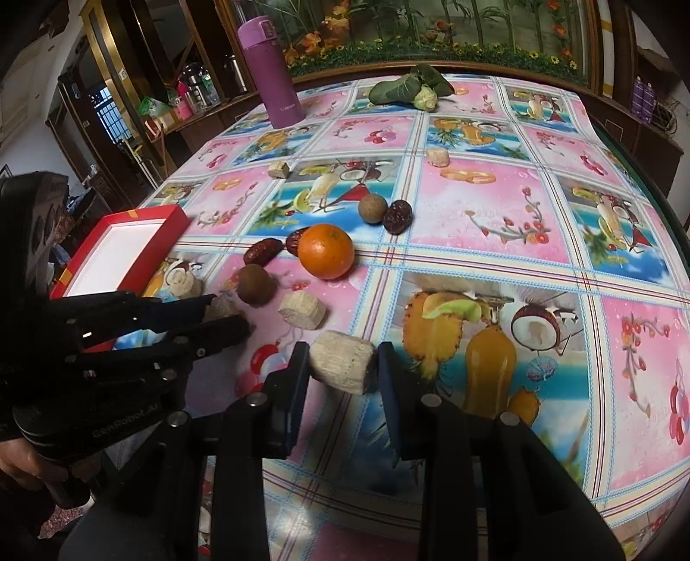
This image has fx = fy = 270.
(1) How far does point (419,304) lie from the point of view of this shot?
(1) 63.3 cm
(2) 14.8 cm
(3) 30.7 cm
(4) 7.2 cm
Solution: (2) 14.8 cm
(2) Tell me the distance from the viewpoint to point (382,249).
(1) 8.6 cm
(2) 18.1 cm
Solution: (2) 18.1 cm
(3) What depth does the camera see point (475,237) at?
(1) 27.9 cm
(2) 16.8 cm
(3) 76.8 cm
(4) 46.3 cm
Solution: (2) 16.8 cm
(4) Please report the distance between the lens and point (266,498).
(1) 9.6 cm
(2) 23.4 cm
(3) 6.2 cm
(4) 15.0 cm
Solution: (1) 9.6 cm
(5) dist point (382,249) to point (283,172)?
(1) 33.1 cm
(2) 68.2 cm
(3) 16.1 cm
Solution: (3) 16.1 cm
